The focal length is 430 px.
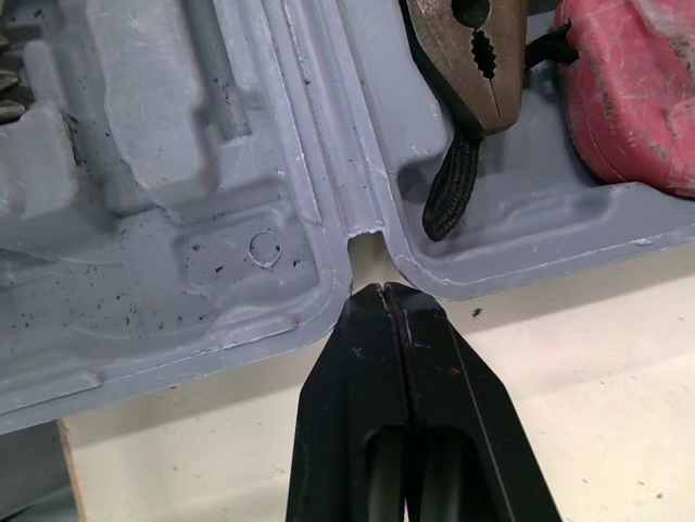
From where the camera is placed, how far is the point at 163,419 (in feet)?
0.359

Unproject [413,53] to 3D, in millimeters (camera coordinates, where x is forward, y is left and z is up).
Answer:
(95, -15, 47)

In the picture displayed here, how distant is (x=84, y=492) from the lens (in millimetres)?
108

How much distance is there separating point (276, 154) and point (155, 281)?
1.68 inches

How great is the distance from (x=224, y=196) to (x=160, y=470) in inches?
2.87

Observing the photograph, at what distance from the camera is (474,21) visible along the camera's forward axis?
0.092 m

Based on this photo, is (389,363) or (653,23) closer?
(389,363)

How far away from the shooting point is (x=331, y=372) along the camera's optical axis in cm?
6.7

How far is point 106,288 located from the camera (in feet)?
0.340

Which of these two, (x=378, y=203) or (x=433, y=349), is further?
(x=378, y=203)

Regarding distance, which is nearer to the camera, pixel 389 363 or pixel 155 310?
pixel 389 363

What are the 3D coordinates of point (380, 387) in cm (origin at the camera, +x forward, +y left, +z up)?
(6.3, -0.5, -1.8)

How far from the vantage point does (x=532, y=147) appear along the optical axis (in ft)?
0.347

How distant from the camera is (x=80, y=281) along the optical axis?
10.3 cm

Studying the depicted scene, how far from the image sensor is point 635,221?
95mm

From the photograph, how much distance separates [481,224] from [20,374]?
0.114 metres

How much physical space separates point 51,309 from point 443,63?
108 millimetres

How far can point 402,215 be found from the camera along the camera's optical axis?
95mm

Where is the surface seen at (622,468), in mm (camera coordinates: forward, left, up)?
(115, -75, -56)

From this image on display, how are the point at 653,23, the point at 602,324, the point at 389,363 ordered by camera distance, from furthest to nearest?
the point at 602,324 → the point at 653,23 → the point at 389,363

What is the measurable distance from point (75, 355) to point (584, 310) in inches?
5.01

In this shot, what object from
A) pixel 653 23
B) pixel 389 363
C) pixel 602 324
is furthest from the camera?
pixel 602 324
